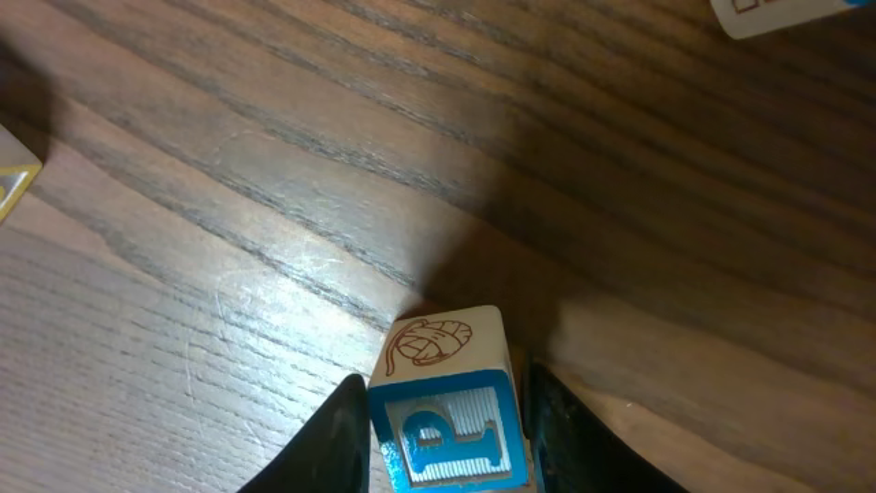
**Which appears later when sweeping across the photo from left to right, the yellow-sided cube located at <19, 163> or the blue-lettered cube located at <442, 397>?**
the blue-lettered cube

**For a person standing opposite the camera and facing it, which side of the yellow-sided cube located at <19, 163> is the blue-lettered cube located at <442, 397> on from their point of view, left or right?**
left

